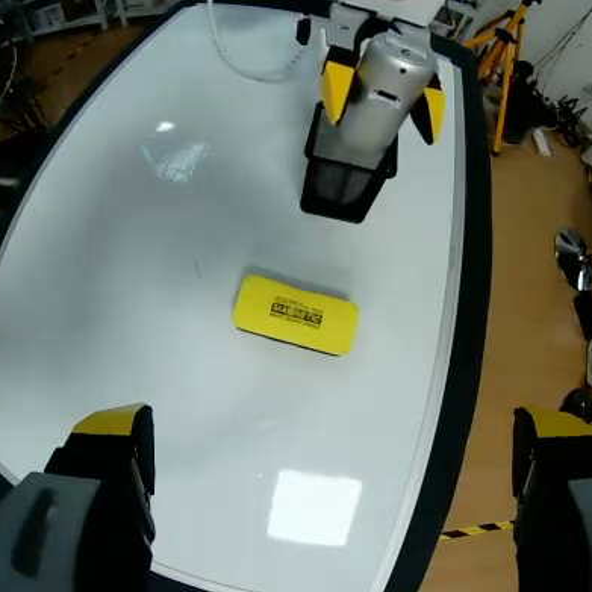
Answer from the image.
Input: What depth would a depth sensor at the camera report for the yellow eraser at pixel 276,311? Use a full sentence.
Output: Along the camera's viewing axis, the yellow eraser at pixel 276,311 is 10.8 inches out.
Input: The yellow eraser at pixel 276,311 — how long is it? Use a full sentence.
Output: The span of the yellow eraser at pixel 276,311 along its longest direction is 4.3 inches.
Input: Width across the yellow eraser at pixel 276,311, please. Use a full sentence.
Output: In reality, the yellow eraser at pixel 276,311 is 1.8 inches wide.
